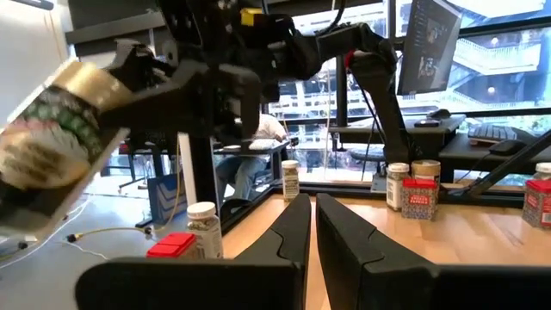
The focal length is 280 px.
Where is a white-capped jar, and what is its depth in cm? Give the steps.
Location: (399, 168)
Endpoints: (394, 210), (399, 163)
Size in the image = sqrt((399 - 394)**2 + (210 - 163)**2) = 47 px
Physical size ~ 11.1 cm
Depth = focal length * physical size / size in the image = 280 * 11.1 / 47 = 66.1 cm
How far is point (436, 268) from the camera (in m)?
0.035
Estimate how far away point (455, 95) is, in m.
3.011
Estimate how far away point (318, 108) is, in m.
3.403
